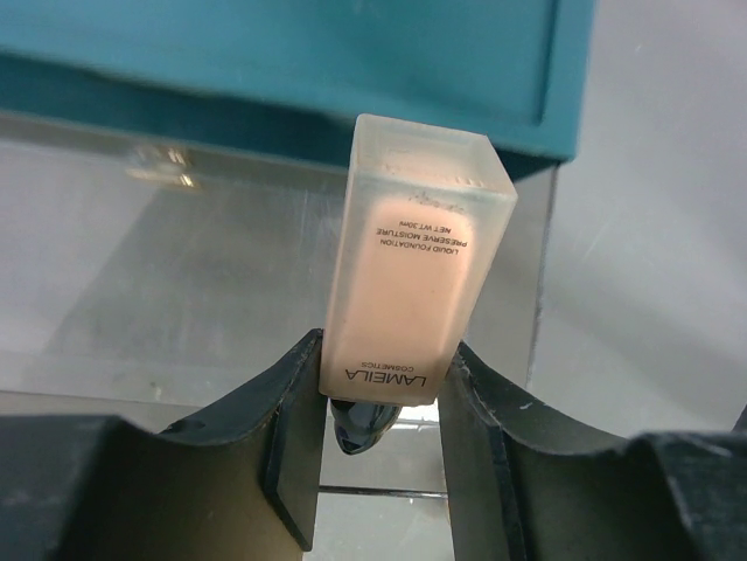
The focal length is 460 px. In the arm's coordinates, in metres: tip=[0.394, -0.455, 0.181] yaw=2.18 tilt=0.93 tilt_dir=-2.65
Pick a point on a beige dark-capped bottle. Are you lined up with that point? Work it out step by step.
Beige dark-capped bottle: pixel (414, 264)
Going straight down, the gripper lands at: (382, 339)
Gap right in the picture: about -0.001 m
Gap up in the picture: about 0.020 m
Picture right, in the arm's axes = (cos(yaw), sin(yaw)) = (cos(2.18), sin(2.18)) = (-0.572, 0.820)
Picture up, in the arm's axes = (-sin(yaw), cos(yaw)) = (-0.820, -0.572)
Move = gap right * picture right + gap up * picture up = -0.001 * (-0.572, 0.820) + 0.020 * (-0.820, -0.572) = (-0.016, -0.012) m
New position = tip + move = (0.394, -0.455) + (-0.016, -0.012) = (0.378, -0.467) m
Length of the move = sqrt((-0.016)^2 + (-0.012)^2) = 0.02000 m
Lined up (within 0.02 m)? 0.02000 >= 0.02, so no
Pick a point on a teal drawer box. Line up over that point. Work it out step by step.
Teal drawer box: pixel (293, 59)
Going straight down, the gripper lands at: (382, 339)
Gap right in the picture: about -0.029 m
Gap up in the picture: about 0.087 m
Picture right, in the arm's axes = (cos(yaw), sin(yaw)) = (cos(2.18), sin(2.18)) = (-0.572, 0.820)
Picture up, in the arm's axes = (-sin(yaw), cos(yaw)) = (-0.820, -0.572)
Move = gap right * picture right + gap up * picture up = -0.029 * (-0.572, 0.820) + 0.087 * (-0.820, -0.572) = (-0.055, -0.074) m
New position = tip + move = (0.394, -0.455) + (-0.055, -0.074) = (0.339, -0.529) m
Length of the move = sqrt((-0.055)^2 + (-0.074)^2) = 0.092 m
Lined up before moving (within 0.02 m)? 0.092 >= 0.02, so no
